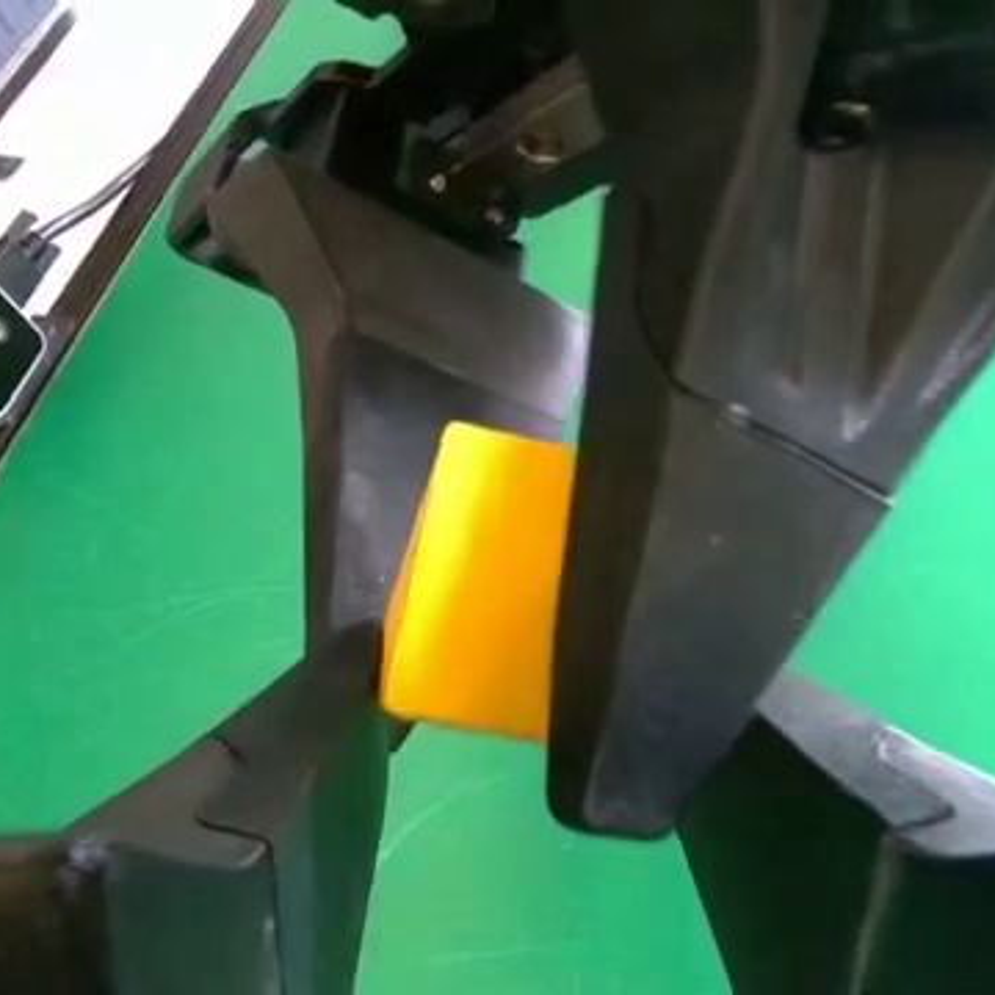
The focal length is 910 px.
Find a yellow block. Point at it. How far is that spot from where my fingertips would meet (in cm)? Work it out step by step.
Where the fingertips would meet: at (536, 656), depth ~ 10.9 cm
Yellow block: at (474, 595), depth ~ 9.2 cm
Ahead = object depth - fingertip depth = 9.2 - 10.9 = -1.7 cm
Right of the fingertips ~ -0.8 cm
Down from the fingertips ~ -0.9 cm
Straight-line distance = sqrt(ahead**2 + right**2 + down**2) = sqrt((-1.7)**2 + (-0.8)**2 + (-0.9)**2) = 2.1 cm
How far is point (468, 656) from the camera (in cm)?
9.2
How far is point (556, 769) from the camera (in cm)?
8.2
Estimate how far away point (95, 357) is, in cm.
37.4
